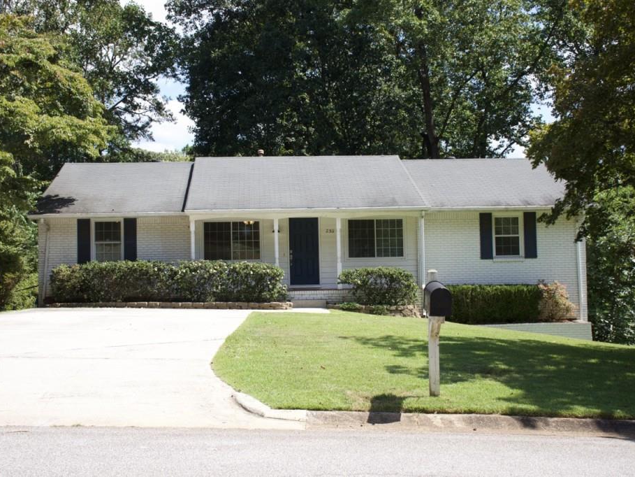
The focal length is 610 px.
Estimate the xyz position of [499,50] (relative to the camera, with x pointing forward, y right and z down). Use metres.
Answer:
(32.11, 9.44, -9.79)

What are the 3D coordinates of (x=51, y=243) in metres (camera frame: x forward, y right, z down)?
(19.87, -8.68, 0.15)

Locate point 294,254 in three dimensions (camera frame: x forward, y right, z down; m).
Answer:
(20.40, -0.77, 0.55)

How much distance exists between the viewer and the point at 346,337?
11.9m

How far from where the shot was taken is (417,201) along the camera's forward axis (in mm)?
19469

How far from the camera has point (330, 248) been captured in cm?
2065

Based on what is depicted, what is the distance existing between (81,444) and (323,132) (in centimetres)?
2735

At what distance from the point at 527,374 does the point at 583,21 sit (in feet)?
23.3

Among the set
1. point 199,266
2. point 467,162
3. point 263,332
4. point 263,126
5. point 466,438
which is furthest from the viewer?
point 263,126

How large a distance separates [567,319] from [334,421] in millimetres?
15519

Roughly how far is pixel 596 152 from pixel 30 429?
1015 centimetres

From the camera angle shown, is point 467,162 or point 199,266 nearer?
point 199,266

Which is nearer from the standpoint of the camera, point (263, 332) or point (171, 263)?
point (263, 332)

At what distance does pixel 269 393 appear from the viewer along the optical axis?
7.35 meters

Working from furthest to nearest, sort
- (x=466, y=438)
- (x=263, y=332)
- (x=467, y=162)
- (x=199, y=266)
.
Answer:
(x=467, y=162), (x=199, y=266), (x=263, y=332), (x=466, y=438)

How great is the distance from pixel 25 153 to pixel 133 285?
228 inches

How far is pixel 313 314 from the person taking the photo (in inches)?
629

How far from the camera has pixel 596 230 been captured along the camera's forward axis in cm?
1270

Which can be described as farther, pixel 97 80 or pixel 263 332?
pixel 97 80

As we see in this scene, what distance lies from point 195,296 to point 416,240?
7.59 m

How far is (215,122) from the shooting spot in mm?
32622

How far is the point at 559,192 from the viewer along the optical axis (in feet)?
69.4

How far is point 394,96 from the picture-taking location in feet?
105
